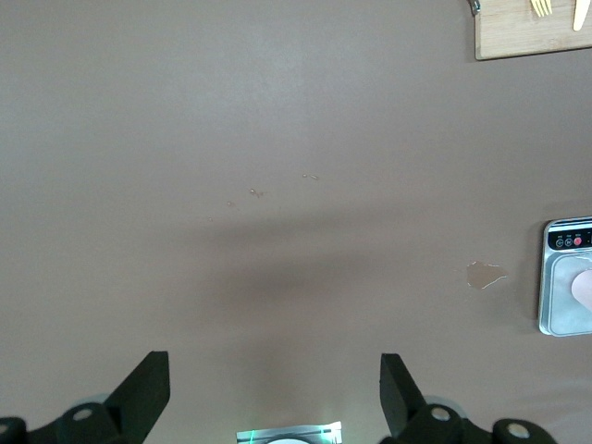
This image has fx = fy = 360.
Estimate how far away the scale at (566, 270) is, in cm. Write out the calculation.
Physical size: about 19.7 cm
Edge pixels: (565, 219), (565, 335)
Apparent size = 335 - 219 = 116 px
Depth = focal length * physical size / apparent size = 360 * 19.7 / 116 = 61.1 cm
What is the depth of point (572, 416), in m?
0.671
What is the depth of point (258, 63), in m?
0.509
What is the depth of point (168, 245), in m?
0.569
